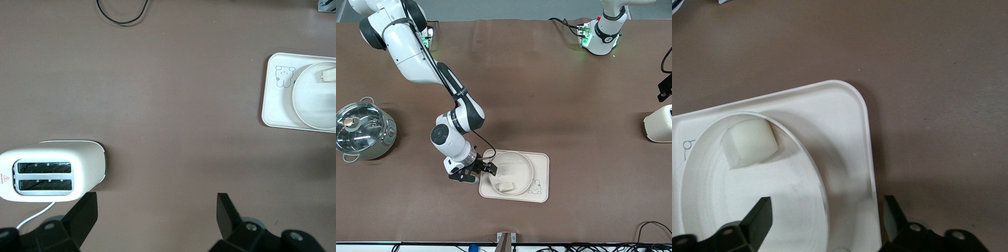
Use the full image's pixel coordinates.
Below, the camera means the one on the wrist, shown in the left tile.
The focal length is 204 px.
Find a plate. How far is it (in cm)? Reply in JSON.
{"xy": [314, 102], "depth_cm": 61.3}
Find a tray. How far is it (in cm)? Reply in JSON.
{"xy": [275, 102], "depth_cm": 61.5}
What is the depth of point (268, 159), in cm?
62.9
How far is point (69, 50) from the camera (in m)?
0.621
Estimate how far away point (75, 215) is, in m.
0.117
